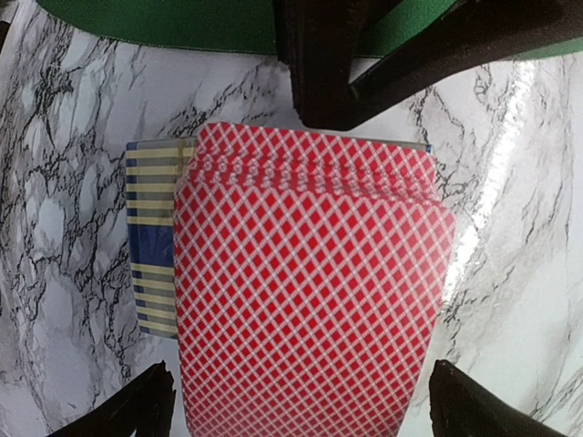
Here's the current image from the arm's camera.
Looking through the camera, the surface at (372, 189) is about 0.065 m away.
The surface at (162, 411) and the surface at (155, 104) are 0.109 m apart.
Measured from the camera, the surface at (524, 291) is 0.097 m away.
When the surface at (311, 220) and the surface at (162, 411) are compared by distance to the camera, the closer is the surface at (311, 220).
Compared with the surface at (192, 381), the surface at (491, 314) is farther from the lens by 0.026 m.
